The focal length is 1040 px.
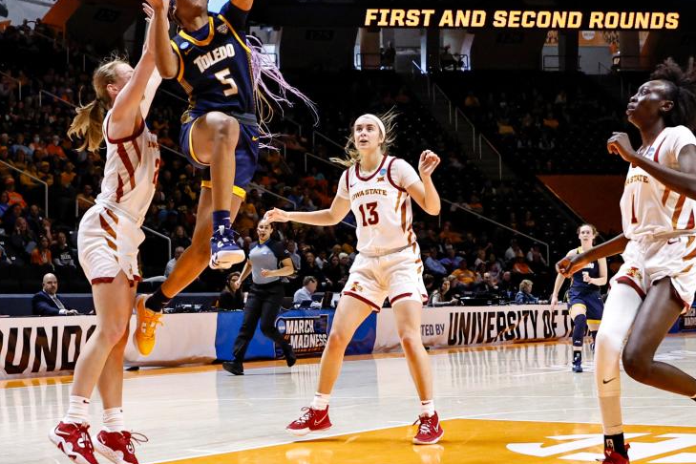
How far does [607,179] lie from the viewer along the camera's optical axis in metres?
32.0

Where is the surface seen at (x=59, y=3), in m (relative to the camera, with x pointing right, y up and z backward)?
(-8.52, 6.76, -30.79)

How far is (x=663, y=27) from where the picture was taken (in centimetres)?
3293

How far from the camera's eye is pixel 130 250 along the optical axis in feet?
19.7

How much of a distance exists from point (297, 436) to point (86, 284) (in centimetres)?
1077

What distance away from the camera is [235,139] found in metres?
5.84

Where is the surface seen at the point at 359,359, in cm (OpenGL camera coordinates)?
(19, -210, -1729)

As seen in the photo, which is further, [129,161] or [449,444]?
[449,444]

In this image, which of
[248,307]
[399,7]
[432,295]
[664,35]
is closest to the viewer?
[248,307]

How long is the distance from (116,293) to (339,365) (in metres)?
2.32

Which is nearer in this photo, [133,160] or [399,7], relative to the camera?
[133,160]

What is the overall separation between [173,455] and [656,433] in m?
3.38

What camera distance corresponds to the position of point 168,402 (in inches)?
408

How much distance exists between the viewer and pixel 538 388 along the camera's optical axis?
1147cm

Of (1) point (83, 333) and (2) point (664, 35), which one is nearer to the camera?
(1) point (83, 333)

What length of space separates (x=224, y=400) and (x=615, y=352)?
5.60 meters

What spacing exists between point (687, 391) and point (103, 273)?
10.9ft

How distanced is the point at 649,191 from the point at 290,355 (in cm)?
918

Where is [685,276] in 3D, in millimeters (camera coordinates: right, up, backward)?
(1837, -242, -5678)

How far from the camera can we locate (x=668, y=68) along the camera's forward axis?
6.09 m

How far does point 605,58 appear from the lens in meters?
41.5

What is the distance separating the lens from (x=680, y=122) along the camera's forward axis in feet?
19.8

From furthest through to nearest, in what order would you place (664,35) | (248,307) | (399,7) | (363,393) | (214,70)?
(664,35)
(399,7)
(248,307)
(363,393)
(214,70)
